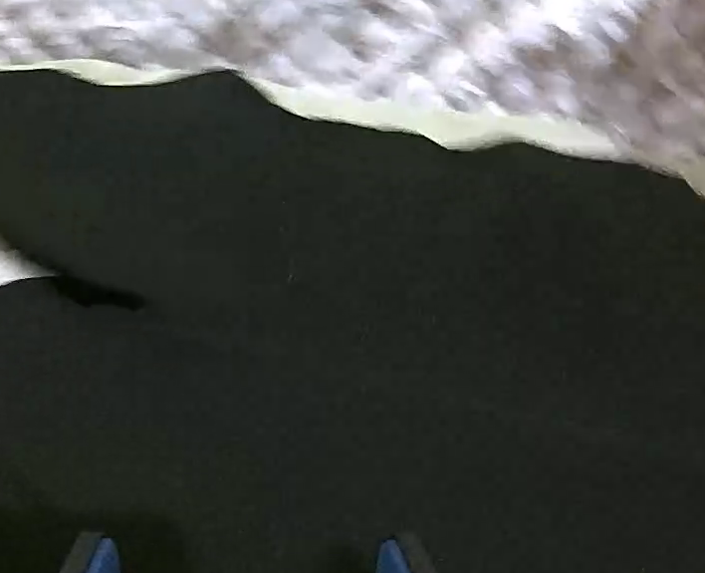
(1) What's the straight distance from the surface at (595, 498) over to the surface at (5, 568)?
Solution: 0.151 meters
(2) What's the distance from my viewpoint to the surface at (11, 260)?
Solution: 0.215 meters
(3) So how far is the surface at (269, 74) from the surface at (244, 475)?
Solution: 0.354 meters
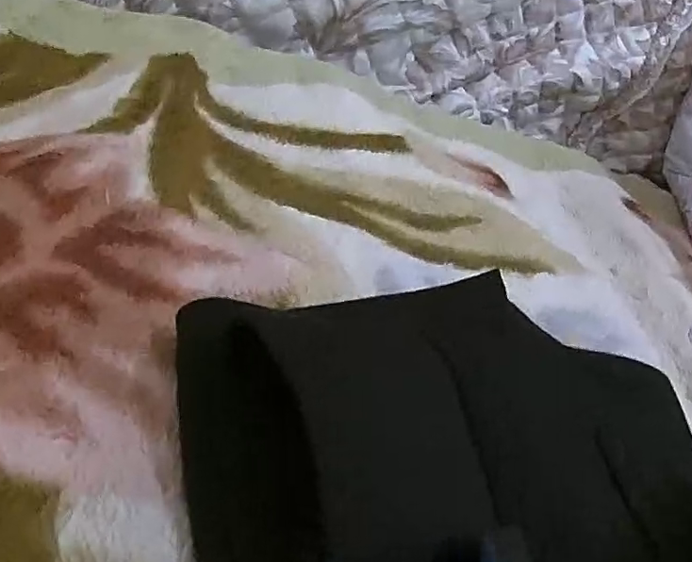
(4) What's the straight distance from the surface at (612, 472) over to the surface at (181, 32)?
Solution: 0.334 meters
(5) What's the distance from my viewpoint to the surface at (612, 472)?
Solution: 0.165 meters
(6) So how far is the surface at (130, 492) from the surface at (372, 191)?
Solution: 0.202 meters
